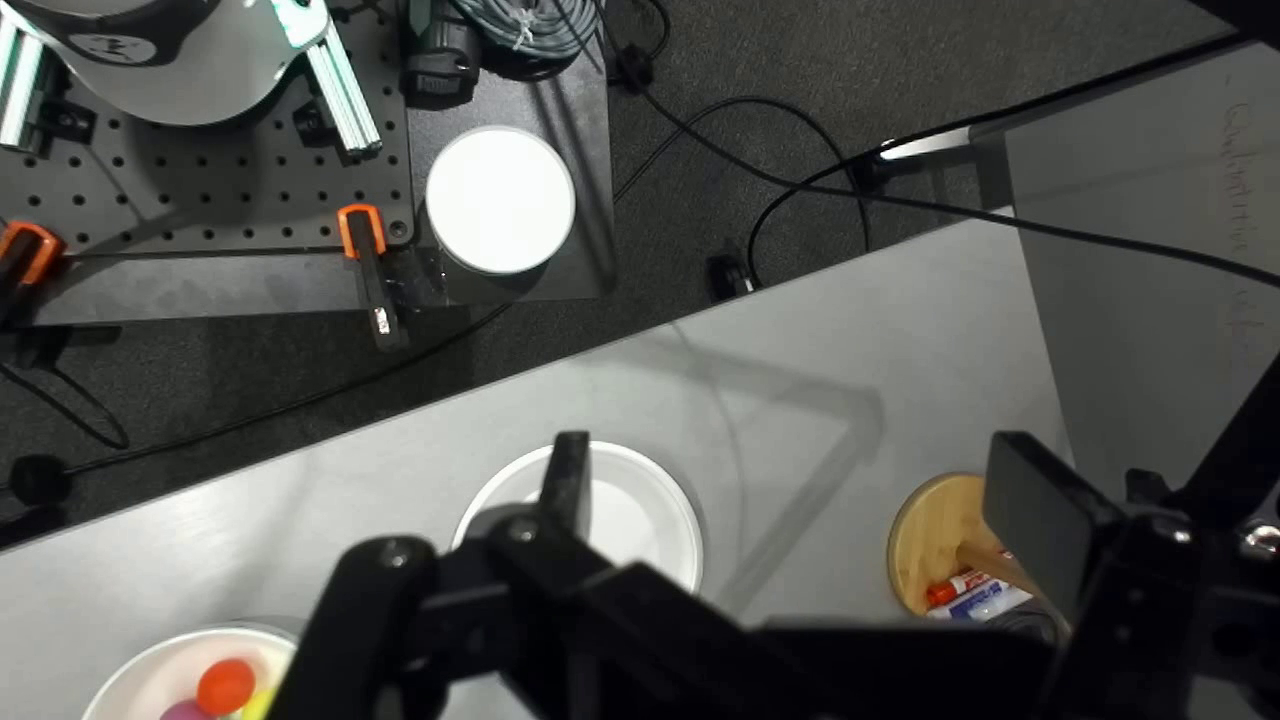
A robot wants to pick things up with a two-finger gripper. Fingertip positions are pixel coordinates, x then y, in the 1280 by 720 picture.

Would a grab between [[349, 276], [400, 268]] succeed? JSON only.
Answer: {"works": true}

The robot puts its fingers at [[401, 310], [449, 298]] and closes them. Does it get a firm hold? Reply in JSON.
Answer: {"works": false, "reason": "finger_hits_object"}

